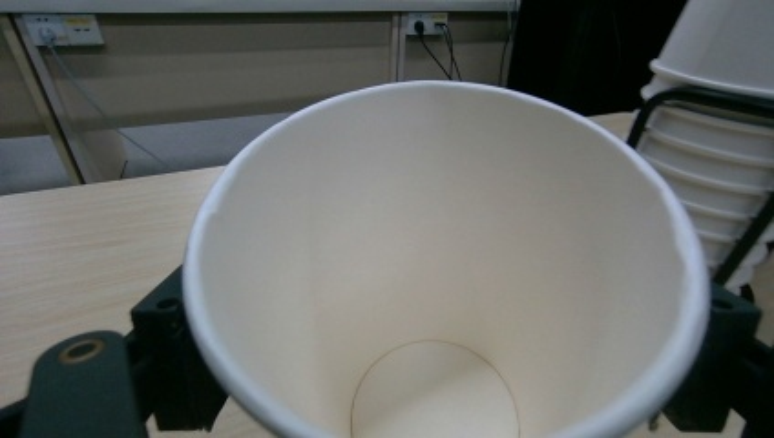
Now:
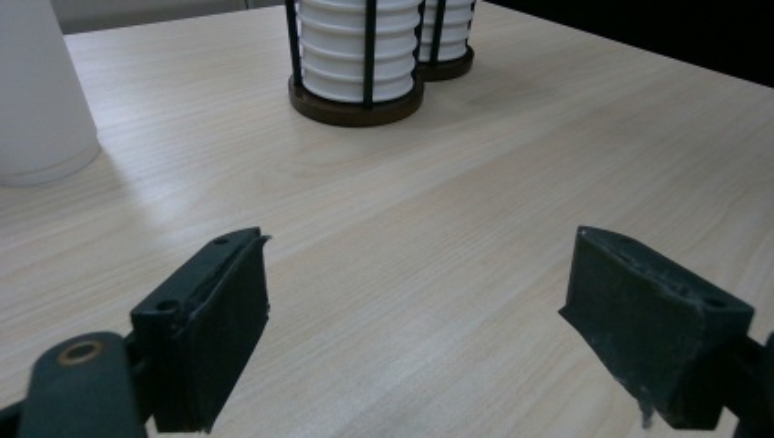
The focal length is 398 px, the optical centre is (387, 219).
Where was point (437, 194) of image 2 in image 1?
out of view
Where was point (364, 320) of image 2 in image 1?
out of view
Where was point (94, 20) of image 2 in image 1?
[271, 103]
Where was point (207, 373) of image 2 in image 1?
on the gripper
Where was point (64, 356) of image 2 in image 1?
on the gripper
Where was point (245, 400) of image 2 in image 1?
out of view
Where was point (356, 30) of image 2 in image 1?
[724, 237]
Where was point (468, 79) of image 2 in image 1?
out of view
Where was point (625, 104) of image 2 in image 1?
out of view
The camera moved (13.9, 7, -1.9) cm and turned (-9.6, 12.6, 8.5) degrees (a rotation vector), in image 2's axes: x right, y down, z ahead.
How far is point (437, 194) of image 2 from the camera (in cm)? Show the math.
In image 1: out of view, so can't triangulate
Estimated depth ≈ 23.1 cm
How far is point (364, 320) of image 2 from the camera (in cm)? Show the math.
In image 1: out of view, so can't triangulate
Estimated depth ≈ 16.6 cm
